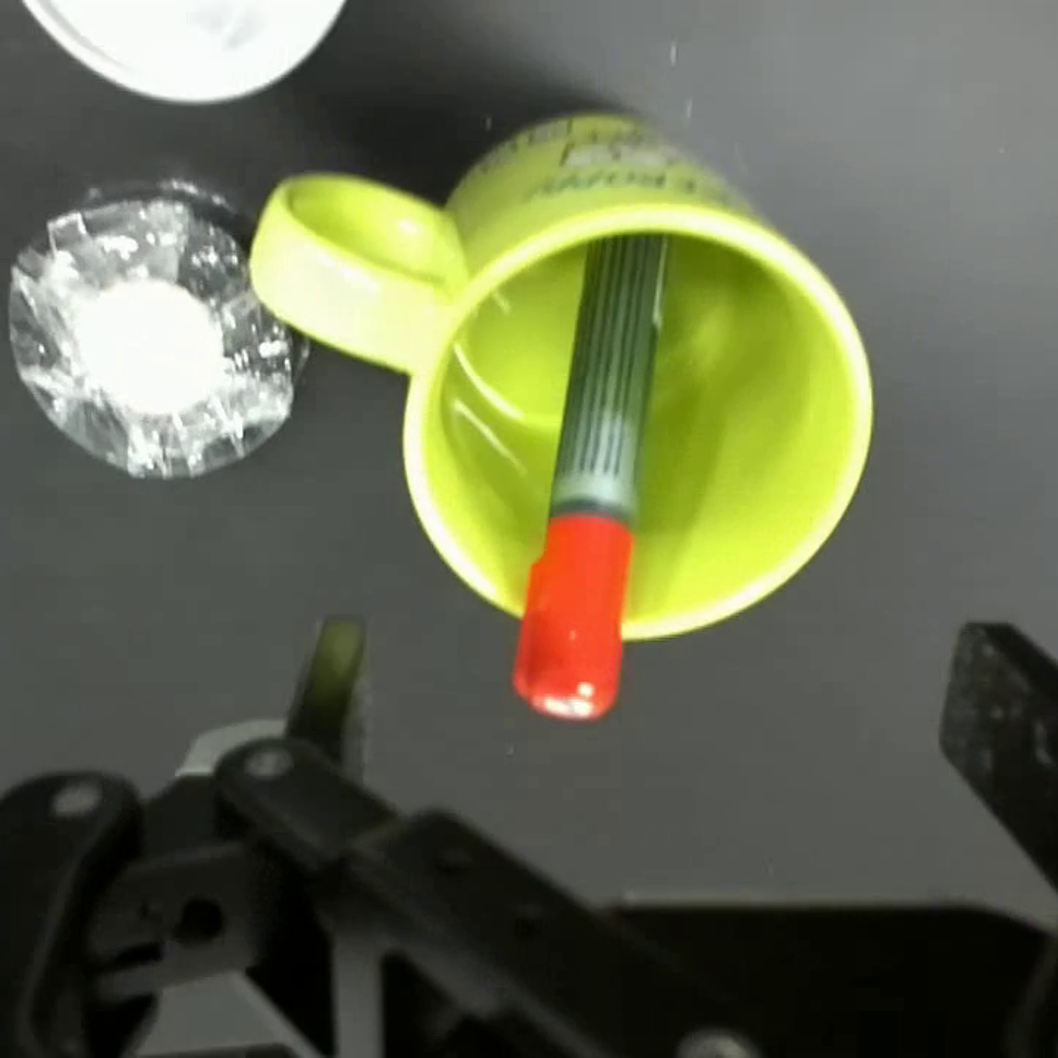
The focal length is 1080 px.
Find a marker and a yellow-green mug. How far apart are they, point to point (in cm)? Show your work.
Marker: at (570, 612), depth ≈ 19.8 cm
Yellow-green mug: at (434, 288), depth ≈ 20.0 cm
Difference across the image ≈ 6.5 cm
Depth difference = 20.0 − 19.8 = 0.2 cm
Total distance = √(difference across the image² + depth difference²) = √(6.5² + 0.2²) = 6.5 cm
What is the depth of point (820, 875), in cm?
39.5
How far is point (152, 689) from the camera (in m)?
0.350
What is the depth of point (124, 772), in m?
0.367
